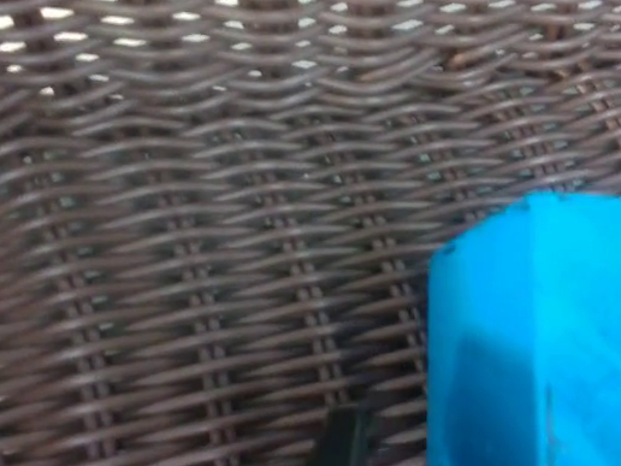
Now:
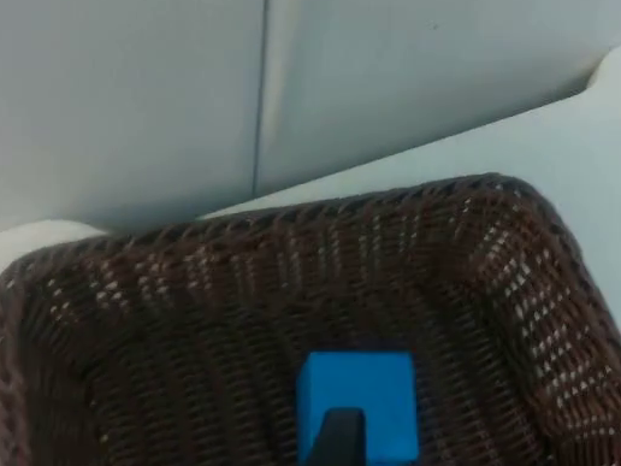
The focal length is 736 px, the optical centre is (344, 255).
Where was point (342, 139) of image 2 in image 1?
out of view
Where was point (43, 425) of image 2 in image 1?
out of view
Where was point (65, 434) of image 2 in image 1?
out of view
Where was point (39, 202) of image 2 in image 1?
out of view
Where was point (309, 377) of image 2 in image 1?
[539, 275]
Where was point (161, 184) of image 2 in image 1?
out of view
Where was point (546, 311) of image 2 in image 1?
out of view
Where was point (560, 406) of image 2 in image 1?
out of view
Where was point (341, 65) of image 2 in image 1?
out of view
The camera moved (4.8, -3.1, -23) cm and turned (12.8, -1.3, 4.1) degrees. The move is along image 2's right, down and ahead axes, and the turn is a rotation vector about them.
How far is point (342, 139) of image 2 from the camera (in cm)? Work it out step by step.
Match in image 1: out of view, so can't triangulate
Depth by eye ~ 50.2 cm
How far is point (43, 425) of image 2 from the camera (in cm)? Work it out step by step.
Match in image 1: out of view, so can't triangulate
Depth by eye ~ 32.0 cm
